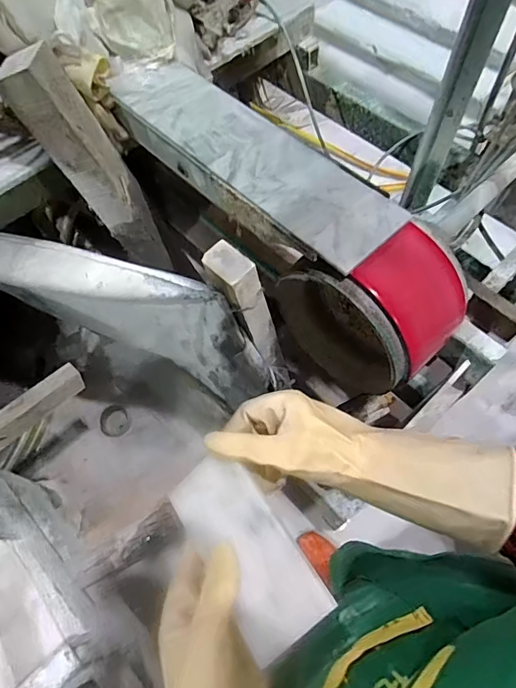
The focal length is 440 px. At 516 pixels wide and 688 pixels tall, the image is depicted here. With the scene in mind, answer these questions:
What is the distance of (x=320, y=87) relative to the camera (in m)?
1.290

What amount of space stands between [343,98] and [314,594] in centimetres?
129.1

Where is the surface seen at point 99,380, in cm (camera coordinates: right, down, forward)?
(-49.4, 11.3, 138.2)

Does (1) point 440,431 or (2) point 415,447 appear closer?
(2) point 415,447

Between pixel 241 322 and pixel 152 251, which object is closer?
pixel 241 322

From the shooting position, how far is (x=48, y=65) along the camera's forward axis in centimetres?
71.1

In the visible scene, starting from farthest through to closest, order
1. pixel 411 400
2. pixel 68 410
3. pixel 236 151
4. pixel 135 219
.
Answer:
pixel 68 410
pixel 411 400
pixel 135 219
pixel 236 151

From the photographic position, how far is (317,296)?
85.7 centimetres

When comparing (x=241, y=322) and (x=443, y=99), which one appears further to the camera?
(x=443, y=99)

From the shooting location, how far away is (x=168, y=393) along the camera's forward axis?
1.235 meters

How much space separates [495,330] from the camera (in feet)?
3.242

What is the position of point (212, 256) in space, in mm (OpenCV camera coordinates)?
(-69, -133, 674)

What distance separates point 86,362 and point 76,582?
0.676 meters

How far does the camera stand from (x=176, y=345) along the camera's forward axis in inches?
39.81

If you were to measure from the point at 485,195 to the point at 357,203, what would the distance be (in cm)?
34.7

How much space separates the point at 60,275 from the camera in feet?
2.575

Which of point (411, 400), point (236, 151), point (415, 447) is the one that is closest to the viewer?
point (415, 447)

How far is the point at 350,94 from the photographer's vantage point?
1235 mm

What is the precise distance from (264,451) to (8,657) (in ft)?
2.260

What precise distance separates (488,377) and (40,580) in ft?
4.131

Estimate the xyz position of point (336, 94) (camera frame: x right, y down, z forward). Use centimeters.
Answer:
(22.1, -70.3, 125.3)

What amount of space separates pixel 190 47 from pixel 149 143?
258mm

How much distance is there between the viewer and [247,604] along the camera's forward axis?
33.4 centimetres
